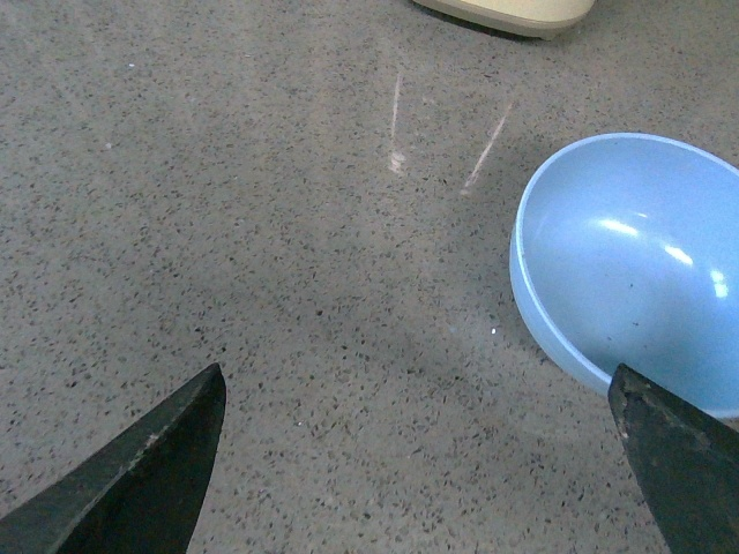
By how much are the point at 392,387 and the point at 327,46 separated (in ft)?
0.792

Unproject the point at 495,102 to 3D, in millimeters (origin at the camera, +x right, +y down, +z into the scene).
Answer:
(85, -122, 307)

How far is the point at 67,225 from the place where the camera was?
0.807ft

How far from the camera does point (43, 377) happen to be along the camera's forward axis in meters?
0.210

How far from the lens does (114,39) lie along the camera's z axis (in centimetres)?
31.2

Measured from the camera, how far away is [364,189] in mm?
269

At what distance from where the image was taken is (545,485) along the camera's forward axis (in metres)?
0.204

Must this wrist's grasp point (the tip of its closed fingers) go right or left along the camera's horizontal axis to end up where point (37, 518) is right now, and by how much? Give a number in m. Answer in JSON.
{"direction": "left", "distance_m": 0.052}

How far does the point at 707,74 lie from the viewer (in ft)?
1.091

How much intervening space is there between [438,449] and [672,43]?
0.353 m

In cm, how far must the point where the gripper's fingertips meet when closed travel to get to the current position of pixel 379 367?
12.3

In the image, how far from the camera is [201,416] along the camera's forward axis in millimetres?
87

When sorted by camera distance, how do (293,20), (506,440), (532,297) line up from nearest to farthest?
(532,297)
(506,440)
(293,20)

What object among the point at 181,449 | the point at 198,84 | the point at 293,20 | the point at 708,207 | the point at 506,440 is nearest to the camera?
the point at 181,449

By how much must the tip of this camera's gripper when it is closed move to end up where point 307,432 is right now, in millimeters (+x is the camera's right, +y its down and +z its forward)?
(-37, 46, 106)

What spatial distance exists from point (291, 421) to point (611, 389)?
0.478ft

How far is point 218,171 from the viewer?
268 mm

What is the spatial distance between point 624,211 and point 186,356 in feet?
0.799

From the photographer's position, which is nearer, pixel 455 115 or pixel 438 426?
pixel 438 426

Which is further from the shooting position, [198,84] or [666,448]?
[198,84]

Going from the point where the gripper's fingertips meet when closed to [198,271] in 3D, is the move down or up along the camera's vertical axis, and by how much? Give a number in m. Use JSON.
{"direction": "up", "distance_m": 0.028}

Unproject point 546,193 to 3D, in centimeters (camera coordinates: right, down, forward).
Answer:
(8.7, -4.5, 22.6)

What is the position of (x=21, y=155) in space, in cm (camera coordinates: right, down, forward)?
(-20.1, -7.4, 26.4)

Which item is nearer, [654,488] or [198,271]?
[654,488]

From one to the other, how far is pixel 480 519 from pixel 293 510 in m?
0.080

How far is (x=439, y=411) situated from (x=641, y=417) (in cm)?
13.2

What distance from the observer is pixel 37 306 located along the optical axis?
225mm
